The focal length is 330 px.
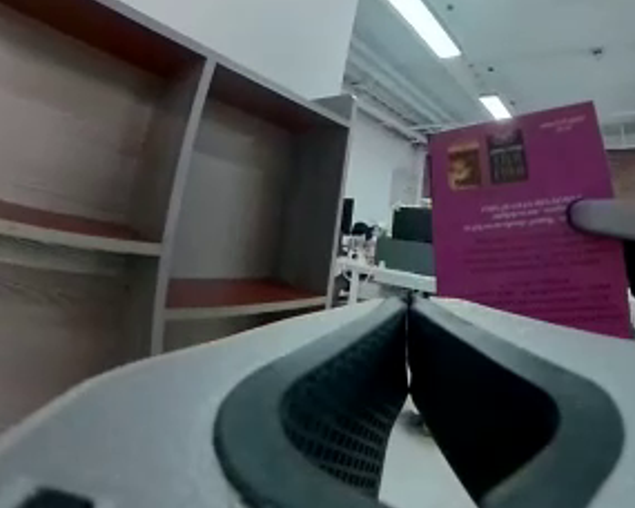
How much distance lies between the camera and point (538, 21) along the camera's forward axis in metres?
1.857

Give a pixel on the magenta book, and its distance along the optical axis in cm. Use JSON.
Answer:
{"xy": [522, 217], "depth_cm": 24.2}

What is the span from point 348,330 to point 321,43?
67.6cm

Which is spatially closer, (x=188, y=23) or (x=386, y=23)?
(x=188, y=23)

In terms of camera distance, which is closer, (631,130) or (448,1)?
(448,1)

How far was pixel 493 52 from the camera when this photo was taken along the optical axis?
2.479m

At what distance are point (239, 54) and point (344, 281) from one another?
355.3 cm

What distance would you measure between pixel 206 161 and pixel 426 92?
156.46 inches

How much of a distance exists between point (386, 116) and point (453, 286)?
460.8 cm

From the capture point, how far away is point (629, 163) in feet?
10.543

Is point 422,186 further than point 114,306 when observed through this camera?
Yes

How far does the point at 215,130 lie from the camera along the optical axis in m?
0.495

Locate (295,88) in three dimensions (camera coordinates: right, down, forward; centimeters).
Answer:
(-5.3, -30.5, 58.8)

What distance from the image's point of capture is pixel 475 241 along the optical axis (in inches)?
10.67

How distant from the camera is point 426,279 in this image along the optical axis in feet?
8.371

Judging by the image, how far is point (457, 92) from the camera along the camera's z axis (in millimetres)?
3521

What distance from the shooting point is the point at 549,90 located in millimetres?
2903

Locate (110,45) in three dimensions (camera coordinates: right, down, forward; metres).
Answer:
(-0.262, -0.221, 0.336)
